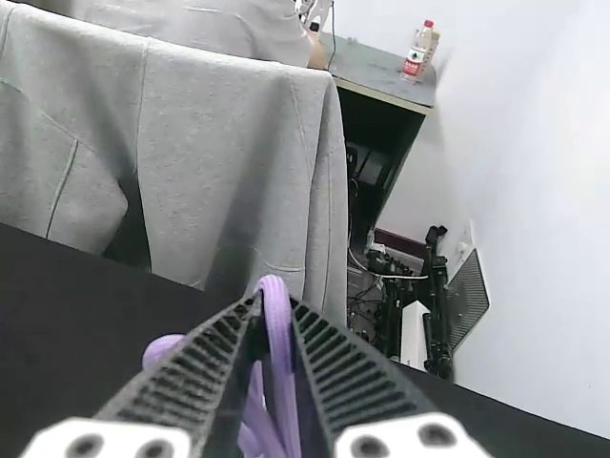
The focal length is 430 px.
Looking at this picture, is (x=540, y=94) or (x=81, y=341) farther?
(x=540, y=94)

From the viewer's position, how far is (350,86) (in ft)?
4.968

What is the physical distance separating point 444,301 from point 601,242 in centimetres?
69.9

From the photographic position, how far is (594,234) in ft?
2.844

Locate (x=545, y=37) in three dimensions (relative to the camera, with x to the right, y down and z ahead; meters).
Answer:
(0.781, -0.591, 1.367)

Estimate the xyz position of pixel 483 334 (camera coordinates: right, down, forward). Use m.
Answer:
(0.495, 0.293, 1.158)

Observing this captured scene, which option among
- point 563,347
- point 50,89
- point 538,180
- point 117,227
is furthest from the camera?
point 538,180

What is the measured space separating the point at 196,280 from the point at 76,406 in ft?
1.165

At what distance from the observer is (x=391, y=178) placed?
191.1cm

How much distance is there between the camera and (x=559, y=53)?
1.253m

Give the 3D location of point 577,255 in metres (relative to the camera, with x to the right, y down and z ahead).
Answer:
(0.576, 0.063, 0.896)

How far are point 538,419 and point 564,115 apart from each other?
903 millimetres

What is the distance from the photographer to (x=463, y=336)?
1.274 metres

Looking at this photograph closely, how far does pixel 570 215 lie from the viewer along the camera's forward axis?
965 mm

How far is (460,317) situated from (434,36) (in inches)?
41.24

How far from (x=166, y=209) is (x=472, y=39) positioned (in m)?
1.420

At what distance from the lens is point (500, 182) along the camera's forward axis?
1.392 metres

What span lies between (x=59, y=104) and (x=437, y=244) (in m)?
1.579

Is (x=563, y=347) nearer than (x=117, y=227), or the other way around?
(x=117, y=227)

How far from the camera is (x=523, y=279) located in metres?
1.061

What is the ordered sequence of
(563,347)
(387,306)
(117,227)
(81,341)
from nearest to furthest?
(81,341), (117,227), (563,347), (387,306)

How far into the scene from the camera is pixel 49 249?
1.761 ft

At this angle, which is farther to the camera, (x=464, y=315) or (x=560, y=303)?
(x=464, y=315)
